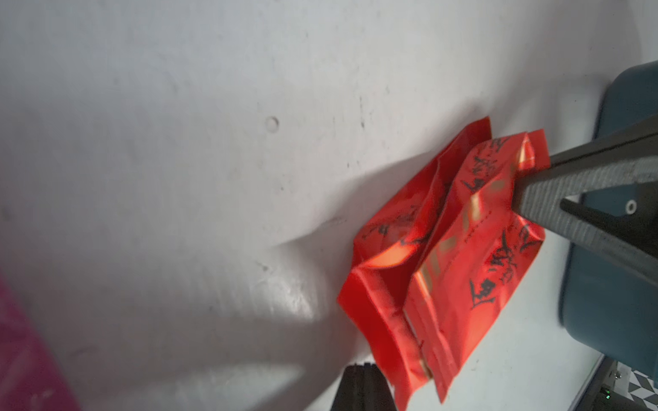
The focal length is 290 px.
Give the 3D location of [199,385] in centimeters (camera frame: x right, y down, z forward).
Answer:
(-3.2, 4.1, 7.2)

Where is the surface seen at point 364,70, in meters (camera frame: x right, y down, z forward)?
(0.011, -0.038, 0.085)

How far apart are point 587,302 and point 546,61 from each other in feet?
0.604

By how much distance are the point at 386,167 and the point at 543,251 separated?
180 millimetres

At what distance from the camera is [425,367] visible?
0.325 feet

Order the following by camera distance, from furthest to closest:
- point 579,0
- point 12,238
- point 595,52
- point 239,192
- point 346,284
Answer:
point 595,52, point 579,0, point 346,284, point 239,192, point 12,238

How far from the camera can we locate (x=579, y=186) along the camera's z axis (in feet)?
0.361

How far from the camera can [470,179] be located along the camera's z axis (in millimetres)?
110

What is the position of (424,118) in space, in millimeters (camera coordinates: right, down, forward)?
(36, -30, 105)

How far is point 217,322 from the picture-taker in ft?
0.236

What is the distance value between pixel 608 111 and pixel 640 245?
172 mm

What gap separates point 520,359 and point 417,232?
186 millimetres

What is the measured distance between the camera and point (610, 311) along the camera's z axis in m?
0.213

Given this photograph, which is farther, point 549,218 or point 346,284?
point 549,218

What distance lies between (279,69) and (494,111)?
113 millimetres

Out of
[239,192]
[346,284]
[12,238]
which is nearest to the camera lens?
[12,238]

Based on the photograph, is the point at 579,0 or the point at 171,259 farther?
the point at 579,0

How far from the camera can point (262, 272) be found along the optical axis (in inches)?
3.03

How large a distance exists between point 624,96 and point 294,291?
291 millimetres

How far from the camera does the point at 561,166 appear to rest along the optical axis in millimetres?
113

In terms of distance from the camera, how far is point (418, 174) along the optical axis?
108mm

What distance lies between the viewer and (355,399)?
0.073 m
